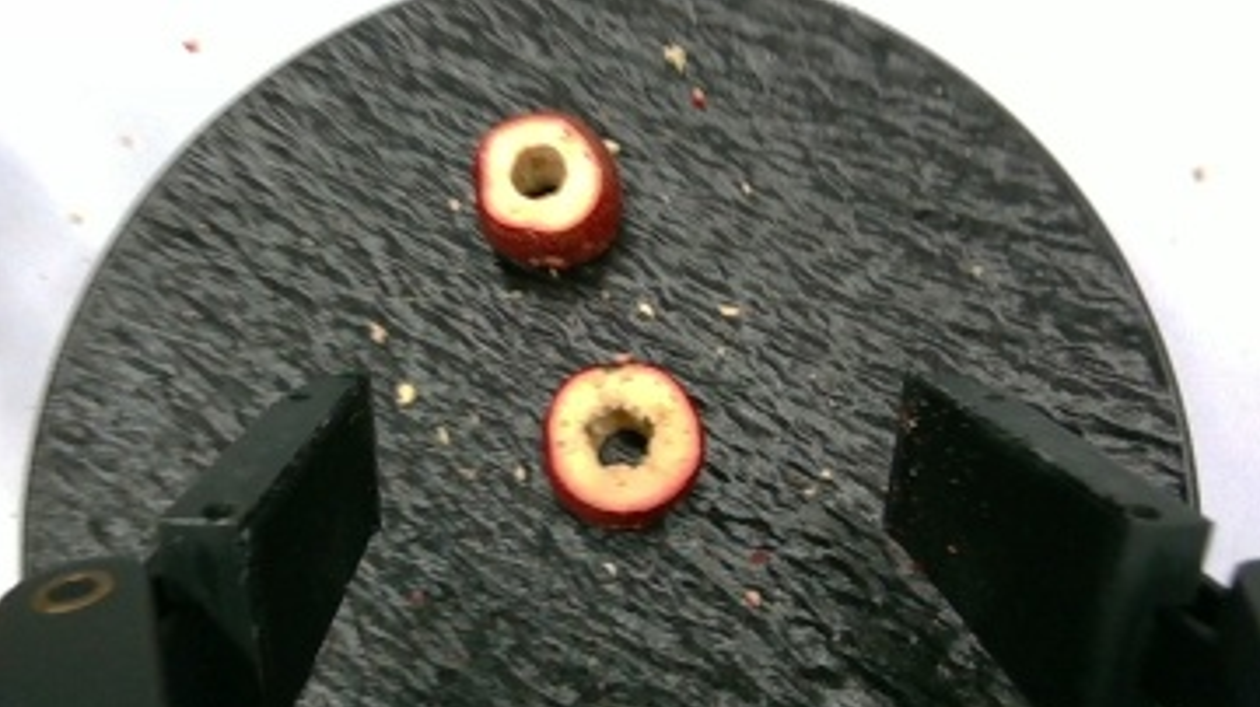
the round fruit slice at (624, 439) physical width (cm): 2.7
